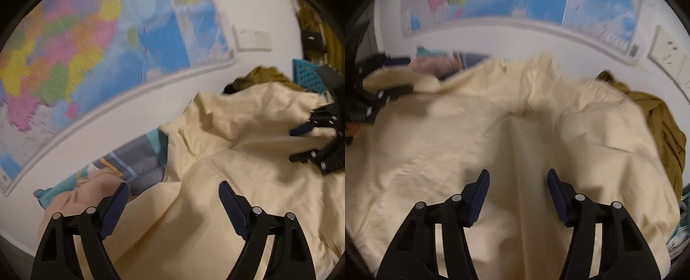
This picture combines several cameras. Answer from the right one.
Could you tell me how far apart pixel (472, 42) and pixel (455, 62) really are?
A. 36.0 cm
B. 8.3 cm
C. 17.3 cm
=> B
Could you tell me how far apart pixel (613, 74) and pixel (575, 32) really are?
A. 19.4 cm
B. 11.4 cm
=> B
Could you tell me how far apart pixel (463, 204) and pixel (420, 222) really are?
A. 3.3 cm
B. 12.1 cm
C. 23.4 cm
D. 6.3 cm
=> A
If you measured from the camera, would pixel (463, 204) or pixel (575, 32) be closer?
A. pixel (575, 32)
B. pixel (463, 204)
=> B
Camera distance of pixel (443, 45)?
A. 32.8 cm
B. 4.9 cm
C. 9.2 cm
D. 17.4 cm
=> A
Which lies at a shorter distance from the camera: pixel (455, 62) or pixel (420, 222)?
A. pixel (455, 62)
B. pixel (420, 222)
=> B
